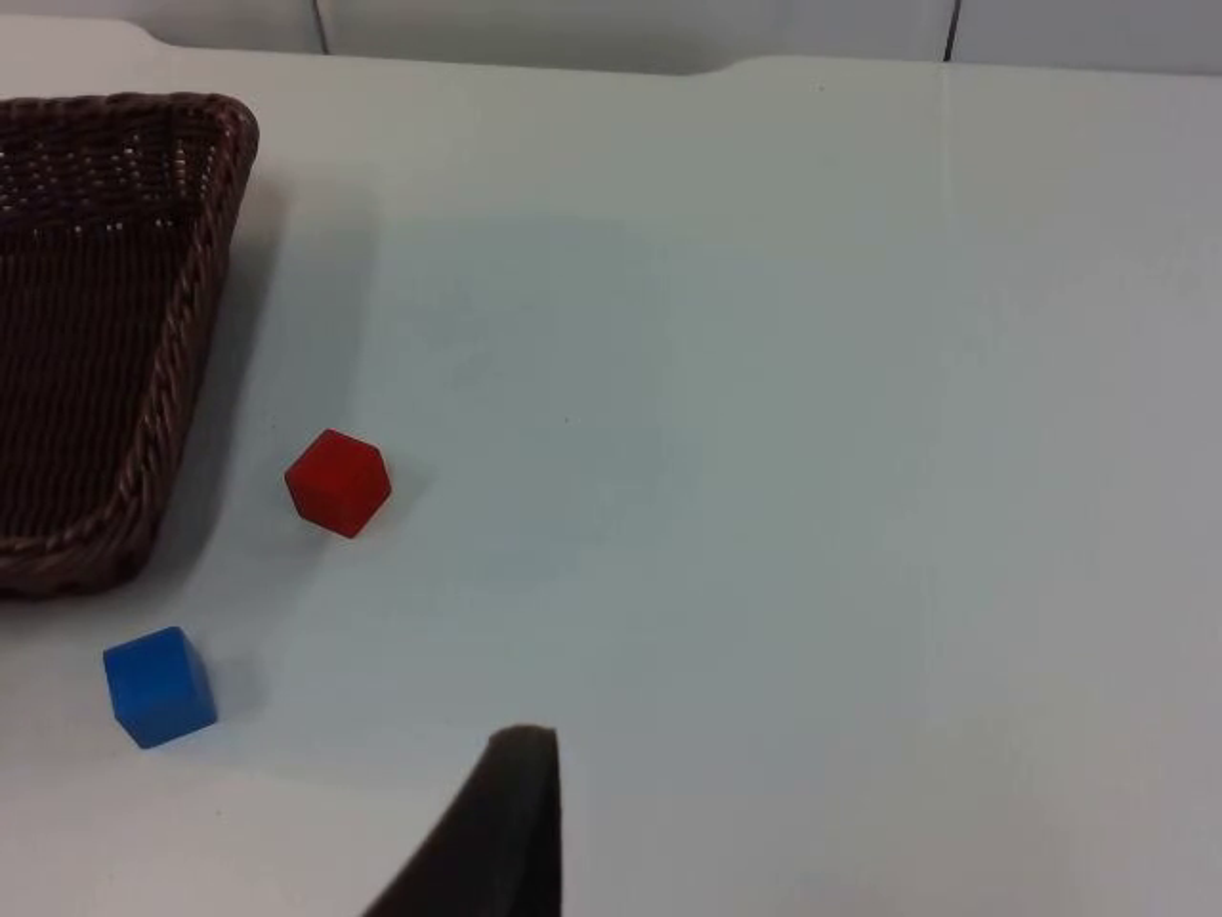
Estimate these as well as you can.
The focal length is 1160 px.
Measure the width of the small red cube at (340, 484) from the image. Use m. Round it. roughly 0.04 metres
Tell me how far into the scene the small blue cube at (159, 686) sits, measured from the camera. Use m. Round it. roughly 0.42 metres
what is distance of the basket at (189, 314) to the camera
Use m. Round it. roughly 0.49 metres
